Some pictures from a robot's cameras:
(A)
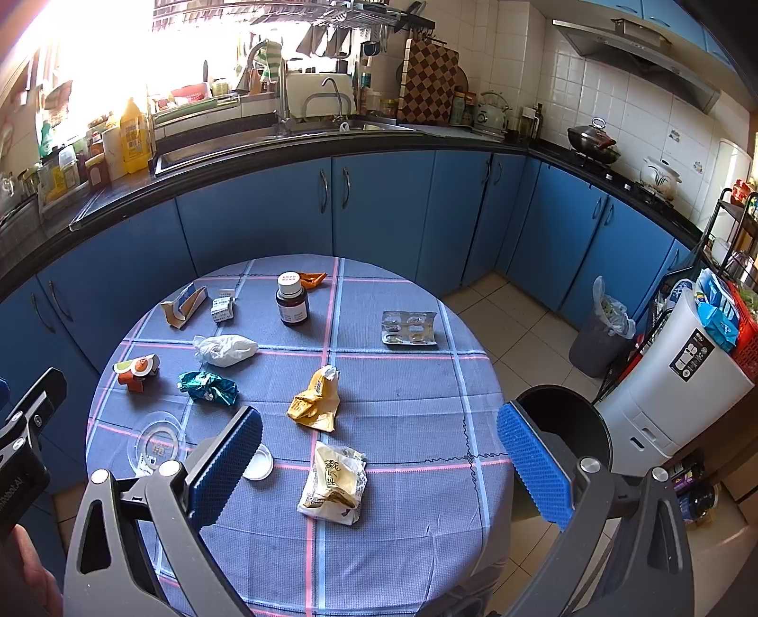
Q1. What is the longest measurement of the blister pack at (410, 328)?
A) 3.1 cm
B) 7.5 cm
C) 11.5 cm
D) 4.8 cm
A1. B

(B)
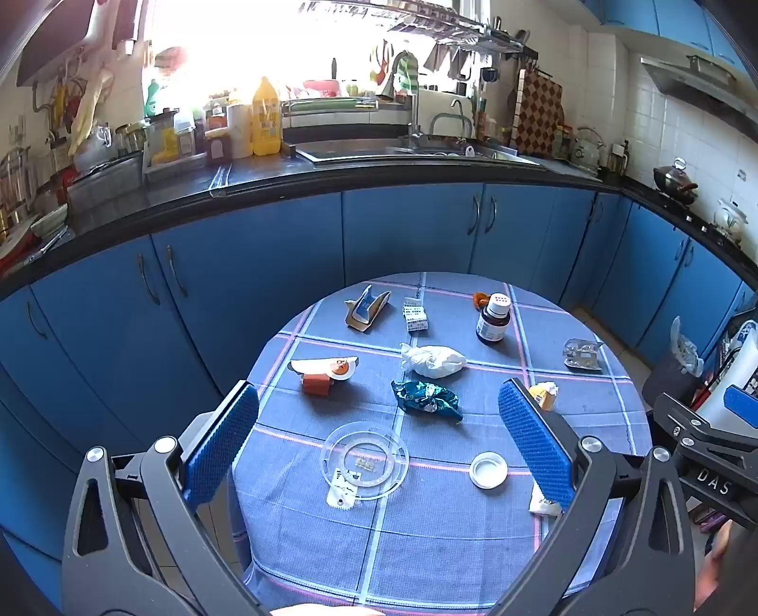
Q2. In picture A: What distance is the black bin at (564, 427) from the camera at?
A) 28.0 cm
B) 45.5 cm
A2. B

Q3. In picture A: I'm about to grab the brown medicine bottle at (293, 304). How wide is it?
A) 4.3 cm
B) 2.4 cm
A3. A

